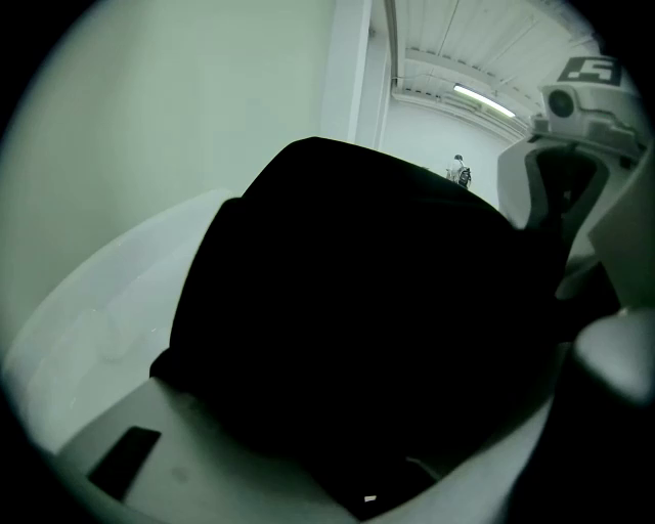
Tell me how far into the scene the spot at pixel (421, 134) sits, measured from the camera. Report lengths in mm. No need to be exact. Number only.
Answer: 2341
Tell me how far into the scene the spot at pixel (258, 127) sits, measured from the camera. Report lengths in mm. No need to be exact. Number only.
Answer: 371
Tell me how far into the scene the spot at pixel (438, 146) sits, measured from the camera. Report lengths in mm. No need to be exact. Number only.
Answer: 2355
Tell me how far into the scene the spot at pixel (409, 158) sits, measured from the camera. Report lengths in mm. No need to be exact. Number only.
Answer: 2658
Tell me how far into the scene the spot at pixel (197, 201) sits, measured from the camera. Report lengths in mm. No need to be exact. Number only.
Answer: 209
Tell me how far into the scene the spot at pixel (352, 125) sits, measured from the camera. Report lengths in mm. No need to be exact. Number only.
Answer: 738
